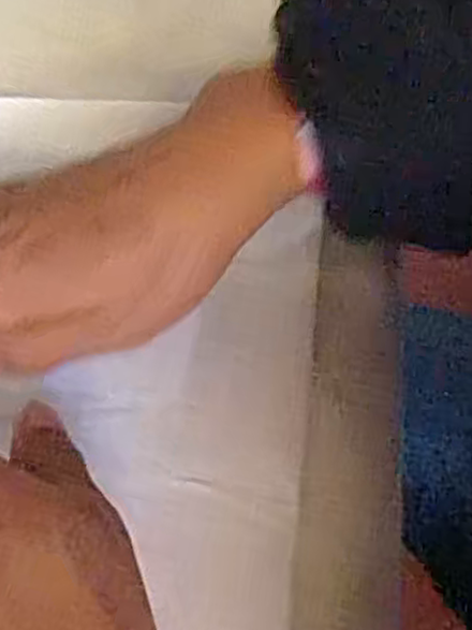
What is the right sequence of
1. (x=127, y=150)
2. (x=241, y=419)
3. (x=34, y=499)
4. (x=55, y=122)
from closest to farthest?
(x=34, y=499) → (x=127, y=150) → (x=241, y=419) → (x=55, y=122)

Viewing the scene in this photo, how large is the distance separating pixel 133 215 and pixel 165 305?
34 mm

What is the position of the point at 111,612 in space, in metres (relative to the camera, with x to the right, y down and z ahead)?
(-0.036, 0.083, 0.233)

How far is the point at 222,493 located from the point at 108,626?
0.098 metres

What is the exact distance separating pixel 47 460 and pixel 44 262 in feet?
0.230

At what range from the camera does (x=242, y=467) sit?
1.071 ft

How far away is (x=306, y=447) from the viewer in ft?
1.088

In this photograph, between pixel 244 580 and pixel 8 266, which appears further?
pixel 244 580

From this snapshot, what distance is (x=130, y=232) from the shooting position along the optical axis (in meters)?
0.255

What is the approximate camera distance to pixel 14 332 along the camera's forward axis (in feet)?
0.889

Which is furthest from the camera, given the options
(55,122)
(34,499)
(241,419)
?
(55,122)

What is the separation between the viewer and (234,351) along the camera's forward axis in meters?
0.353

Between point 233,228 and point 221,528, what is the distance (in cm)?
12.6

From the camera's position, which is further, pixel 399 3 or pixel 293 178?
pixel 399 3

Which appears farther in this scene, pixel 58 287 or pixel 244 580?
pixel 244 580

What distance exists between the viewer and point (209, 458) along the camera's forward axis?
0.328 meters

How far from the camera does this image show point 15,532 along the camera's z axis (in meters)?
0.241

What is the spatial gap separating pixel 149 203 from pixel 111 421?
0.120 m

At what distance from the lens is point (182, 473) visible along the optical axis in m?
0.326

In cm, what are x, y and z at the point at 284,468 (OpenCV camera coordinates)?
(2.0, 6.2, 32.7)

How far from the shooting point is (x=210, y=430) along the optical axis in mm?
334

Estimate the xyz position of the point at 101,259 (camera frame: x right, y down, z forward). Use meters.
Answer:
(-0.046, -0.020, 0.256)

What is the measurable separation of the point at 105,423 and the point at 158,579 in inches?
2.58
